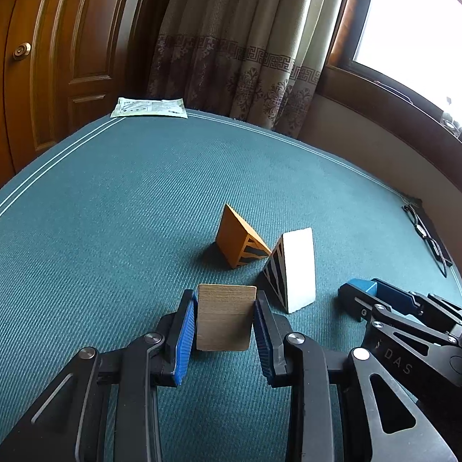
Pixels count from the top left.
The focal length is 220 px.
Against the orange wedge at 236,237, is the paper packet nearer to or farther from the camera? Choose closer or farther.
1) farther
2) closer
1)
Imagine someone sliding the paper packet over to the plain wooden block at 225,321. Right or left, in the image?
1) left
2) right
2)
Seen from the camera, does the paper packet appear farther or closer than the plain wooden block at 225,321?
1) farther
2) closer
1)
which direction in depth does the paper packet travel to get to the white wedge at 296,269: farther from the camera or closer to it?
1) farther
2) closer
2)
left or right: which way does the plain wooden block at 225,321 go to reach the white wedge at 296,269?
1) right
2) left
1)
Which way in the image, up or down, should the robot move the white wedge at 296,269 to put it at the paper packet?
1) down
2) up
2)
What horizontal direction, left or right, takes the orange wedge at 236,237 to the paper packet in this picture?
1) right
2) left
2)
